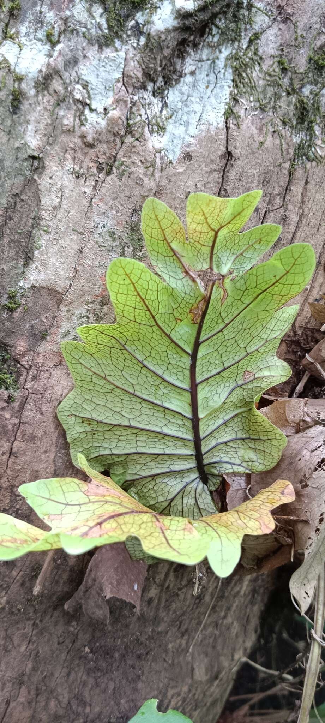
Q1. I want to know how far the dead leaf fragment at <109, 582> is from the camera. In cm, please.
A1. 30.7 centimetres, roughly.

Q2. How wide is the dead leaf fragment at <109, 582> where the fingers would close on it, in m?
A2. 0.042 metres or so.

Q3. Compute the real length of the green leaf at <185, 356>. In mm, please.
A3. My estimate is 179 millimetres.

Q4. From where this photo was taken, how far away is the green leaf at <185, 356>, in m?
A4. That's 0.290 metres.

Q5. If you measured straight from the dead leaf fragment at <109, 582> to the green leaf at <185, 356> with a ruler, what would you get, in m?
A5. Approximately 0.140 metres.

